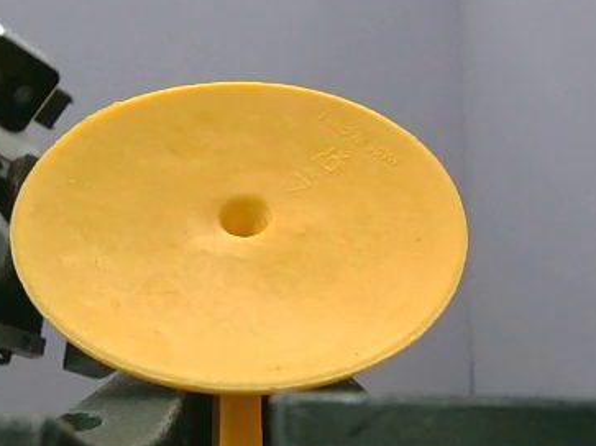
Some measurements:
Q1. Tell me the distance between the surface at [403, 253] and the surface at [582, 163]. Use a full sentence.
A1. Between the surface at [403, 253] and the surface at [582, 163], the distance is 29.7 in.

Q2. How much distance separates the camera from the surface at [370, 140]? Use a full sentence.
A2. Relative to the camera, the surface at [370, 140] sits at a depth of 4.8 in.

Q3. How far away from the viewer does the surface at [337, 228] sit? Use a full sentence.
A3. The picture puts the surface at [337, 228] at a depth of 4.3 in.

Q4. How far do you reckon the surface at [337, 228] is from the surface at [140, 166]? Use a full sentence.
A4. A string stretched from the surface at [337, 228] to the surface at [140, 166] would measure 1.4 in.

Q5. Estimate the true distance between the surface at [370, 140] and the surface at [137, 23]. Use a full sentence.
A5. The distance from the surface at [370, 140] to the surface at [137, 23] is 24.4 in.

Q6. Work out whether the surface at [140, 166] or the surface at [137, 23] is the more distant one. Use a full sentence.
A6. In this photo, of the surface at [140, 166] and the surface at [137, 23], the more distant one is the surface at [137, 23].

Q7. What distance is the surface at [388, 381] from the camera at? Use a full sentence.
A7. The camera is separated from the surface at [388, 381] by 37.1 in.

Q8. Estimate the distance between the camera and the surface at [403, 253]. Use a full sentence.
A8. In this image, the depth of the surface at [403, 253] is roughly 4.1 in.

